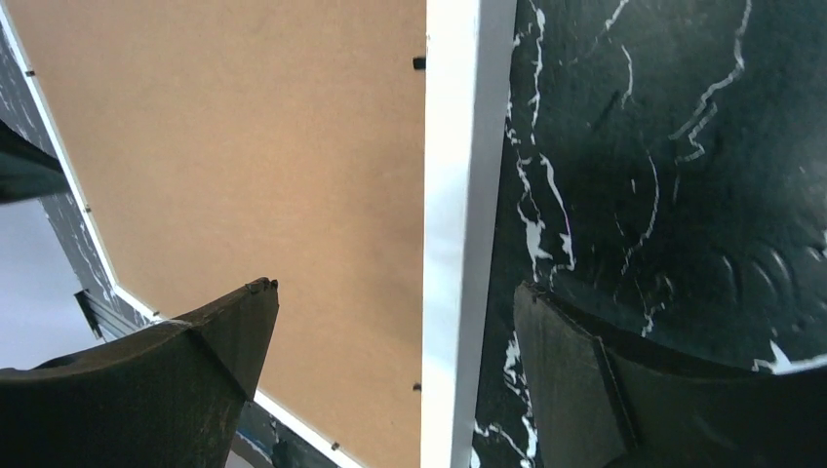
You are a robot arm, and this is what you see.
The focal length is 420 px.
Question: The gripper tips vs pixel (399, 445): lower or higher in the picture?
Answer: In the picture, the gripper tips appear higher than pixel (399, 445).

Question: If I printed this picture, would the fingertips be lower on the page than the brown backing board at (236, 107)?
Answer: Yes.

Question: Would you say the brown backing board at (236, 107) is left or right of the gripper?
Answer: From what I can see, left.

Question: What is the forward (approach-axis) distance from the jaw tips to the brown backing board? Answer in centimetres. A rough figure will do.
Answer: Around 10 centimeters to go.

